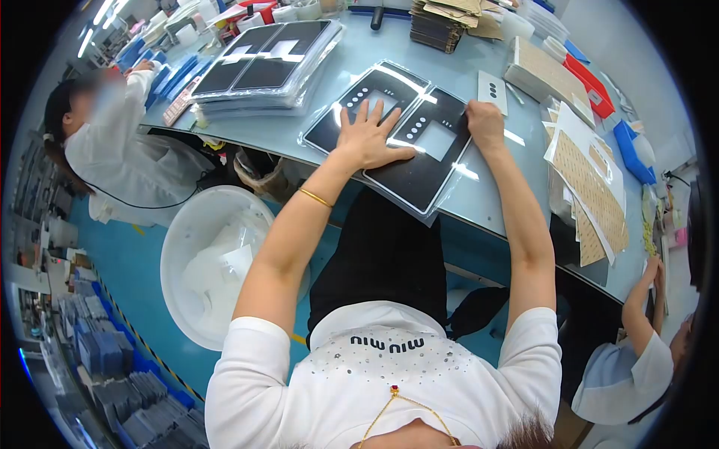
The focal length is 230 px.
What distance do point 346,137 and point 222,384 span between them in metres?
0.381

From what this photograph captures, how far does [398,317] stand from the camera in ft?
1.312

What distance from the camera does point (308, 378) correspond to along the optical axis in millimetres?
202

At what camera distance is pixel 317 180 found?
319 millimetres

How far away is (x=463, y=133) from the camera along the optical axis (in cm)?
38.4

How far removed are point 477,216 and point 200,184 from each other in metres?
0.850

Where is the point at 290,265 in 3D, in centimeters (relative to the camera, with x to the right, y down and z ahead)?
(-8.5, 4.2, 29.6)

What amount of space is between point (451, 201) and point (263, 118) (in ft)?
1.314

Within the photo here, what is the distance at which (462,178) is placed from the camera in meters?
0.366

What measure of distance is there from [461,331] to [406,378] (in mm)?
647

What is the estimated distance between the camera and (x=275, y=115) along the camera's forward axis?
397mm

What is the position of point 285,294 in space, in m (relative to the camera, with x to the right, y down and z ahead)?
(-0.085, 0.076, 0.271)

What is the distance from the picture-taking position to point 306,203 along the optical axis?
305 mm

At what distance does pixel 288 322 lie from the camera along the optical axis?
25.9 centimetres

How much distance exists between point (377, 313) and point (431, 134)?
1.160ft

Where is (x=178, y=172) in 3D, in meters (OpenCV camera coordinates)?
(-0.708, -0.247, 0.704)

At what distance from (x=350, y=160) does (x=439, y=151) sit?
6.71 inches

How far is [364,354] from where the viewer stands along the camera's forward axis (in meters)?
0.250
